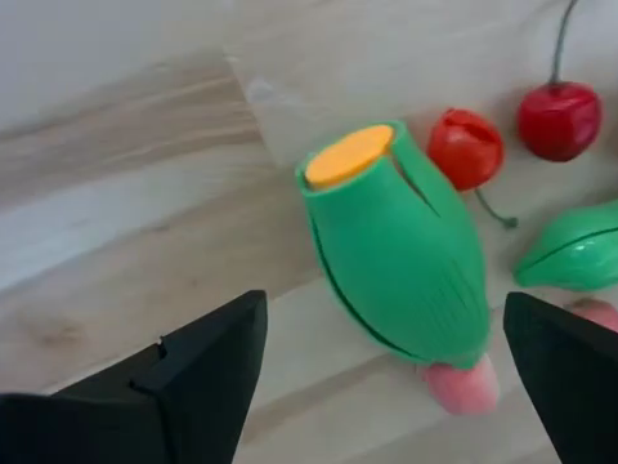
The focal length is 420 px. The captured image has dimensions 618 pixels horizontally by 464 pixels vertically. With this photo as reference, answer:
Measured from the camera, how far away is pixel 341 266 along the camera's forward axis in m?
0.118

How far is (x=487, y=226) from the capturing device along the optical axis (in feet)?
0.523

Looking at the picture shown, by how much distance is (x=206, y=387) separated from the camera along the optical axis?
0.073 m

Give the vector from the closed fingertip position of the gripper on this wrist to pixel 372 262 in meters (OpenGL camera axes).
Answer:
(-0.004, 0.012, -0.005)

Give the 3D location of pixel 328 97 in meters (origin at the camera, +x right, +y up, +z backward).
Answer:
(0.007, 0.045, -0.139)

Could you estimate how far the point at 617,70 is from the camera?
14.1 cm

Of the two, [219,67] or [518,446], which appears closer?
[219,67]

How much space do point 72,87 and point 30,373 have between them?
11.1 cm

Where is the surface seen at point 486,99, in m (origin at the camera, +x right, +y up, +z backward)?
(0.063, 0.047, -0.142)

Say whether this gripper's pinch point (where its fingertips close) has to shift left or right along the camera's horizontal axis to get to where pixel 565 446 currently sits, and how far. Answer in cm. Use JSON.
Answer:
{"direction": "right", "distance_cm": 3.0}

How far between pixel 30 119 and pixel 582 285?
194 mm

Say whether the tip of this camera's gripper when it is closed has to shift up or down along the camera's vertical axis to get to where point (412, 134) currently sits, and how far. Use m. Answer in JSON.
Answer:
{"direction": "up", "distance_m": 0.055}

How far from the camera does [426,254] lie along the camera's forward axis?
0.109m

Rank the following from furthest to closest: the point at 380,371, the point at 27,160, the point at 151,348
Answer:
the point at 380,371 → the point at 27,160 → the point at 151,348

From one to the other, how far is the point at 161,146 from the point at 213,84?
2.6 centimetres

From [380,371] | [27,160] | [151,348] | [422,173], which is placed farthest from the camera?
[380,371]

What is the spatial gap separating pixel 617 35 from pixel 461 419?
0.175 m

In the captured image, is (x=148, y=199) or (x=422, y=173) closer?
(x=422, y=173)

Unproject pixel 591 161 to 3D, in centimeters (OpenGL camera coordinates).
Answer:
(11.0, 2.8, -15.2)

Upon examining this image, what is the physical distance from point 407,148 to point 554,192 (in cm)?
8.4

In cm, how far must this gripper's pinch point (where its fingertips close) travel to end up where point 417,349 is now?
2.8

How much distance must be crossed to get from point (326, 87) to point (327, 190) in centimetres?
4.6

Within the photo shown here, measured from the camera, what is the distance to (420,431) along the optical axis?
19.7 centimetres

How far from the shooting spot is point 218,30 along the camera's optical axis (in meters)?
0.130

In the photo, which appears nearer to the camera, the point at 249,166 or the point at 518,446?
the point at 249,166

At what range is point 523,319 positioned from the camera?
92mm

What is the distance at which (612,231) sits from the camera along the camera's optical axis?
13.8 centimetres
